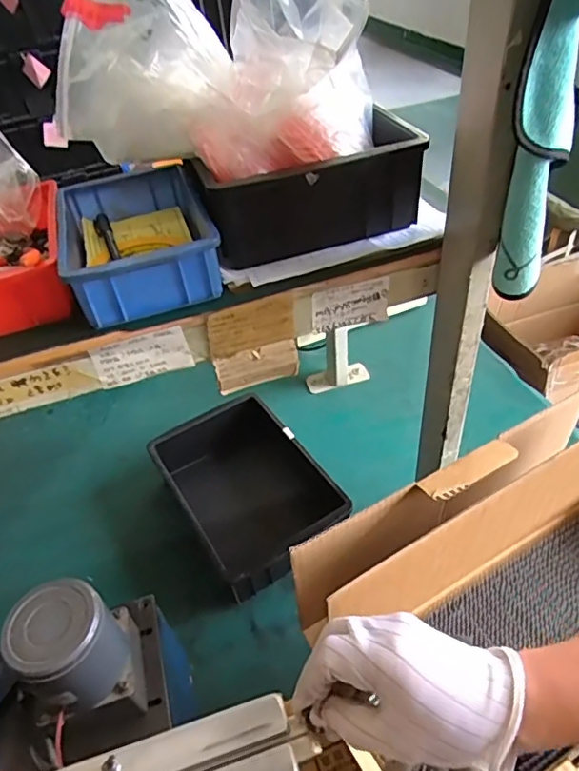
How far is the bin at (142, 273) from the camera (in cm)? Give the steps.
Edge pixels: (58, 270), (217, 230)
Actual size ≈ 15.5 cm
Size in pixels = √((217 - 58)² + (270 - 230)²) = 164 px
Focal length ≈ 550 px
Depth = focal length · actual size / size in pixels = 550 · 15.5 / 164 = 52.0 cm
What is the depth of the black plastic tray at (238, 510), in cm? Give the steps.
Edge pixels: (190, 419), (285, 575)
Actual size ≈ 27.7 cm
Size in pixels = √((285 - 190)² + (575 - 419)²) = 183 px
Depth = focal length · actual size / size in pixels = 550 · 27.7 / 183 = 83.3 cm
